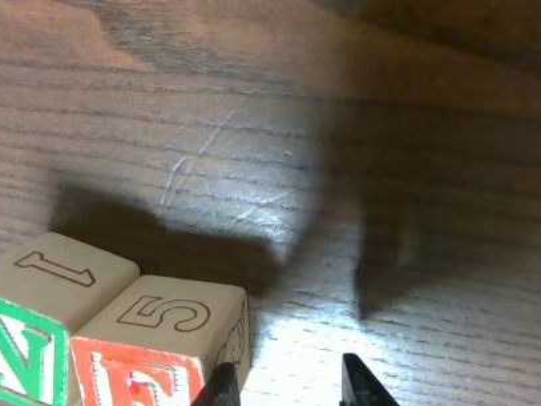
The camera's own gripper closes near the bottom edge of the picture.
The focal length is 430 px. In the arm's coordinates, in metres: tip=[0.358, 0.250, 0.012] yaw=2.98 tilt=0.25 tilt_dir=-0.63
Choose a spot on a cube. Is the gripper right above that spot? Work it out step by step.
Cube: pixel (23, 301)
Where the gripper would land: (295, 346)
Error right in the image: about -0.054 m
Error up in the image: about 0.021 m
Image right, in the arm's axes = (cos(yaw), sin(yaw)) = (cos(2.98), sin(2.98)) = (-0.987, 0.161)
Image up, in the arm's axes = (-sin(yaw), cos(yaw)) = (-0.161, -0.987)
Move = error right * image right + error up * image up = -0.054 * (-0.987, 0.161) + 0.021 * (-0.161, -0.987) = (0.050, -0.029) m
New position = tip + move = (0.358, 0.250) + (0.050, -0.029) = (0.408, 0.221) m
Length of the move = sqrt(0.050^2 + (-0.029)^2) = 0.058 m
Lined up (within 0.02 m)? 0.058 >= 0.02, so no
